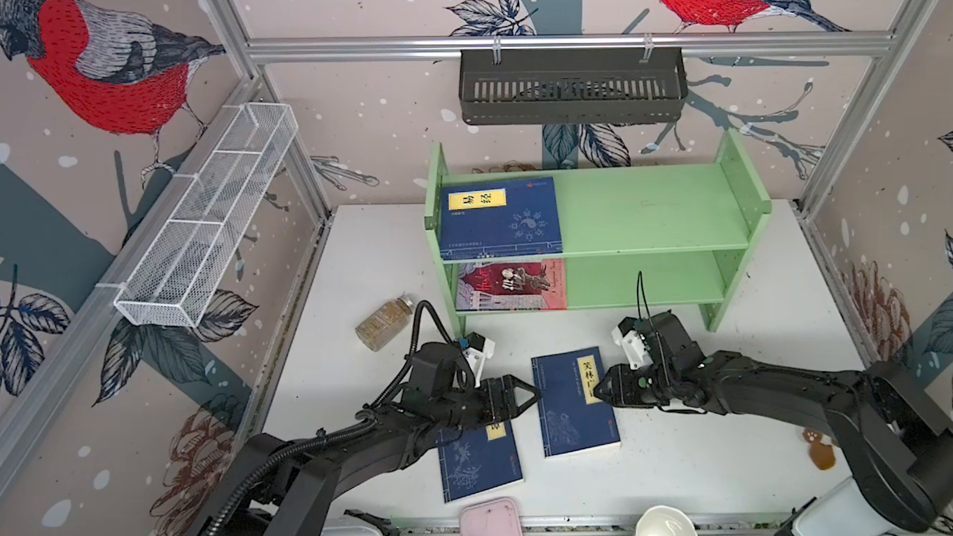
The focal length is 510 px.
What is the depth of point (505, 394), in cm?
77.4
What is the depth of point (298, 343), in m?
1.002
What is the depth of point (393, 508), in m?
0.807
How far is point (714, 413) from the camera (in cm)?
67.0
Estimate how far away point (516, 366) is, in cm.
96.5
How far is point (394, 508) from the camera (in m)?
0.807
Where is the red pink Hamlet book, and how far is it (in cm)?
(495, 285), 92.5 cm
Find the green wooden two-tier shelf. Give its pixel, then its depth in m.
(626, 244), 0.790 m
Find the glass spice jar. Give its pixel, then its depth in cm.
(375, 331), 95.9 cm
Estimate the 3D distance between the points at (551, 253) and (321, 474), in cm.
43.9
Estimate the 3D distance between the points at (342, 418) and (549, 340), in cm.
42.9
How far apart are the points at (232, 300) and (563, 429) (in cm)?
64.6
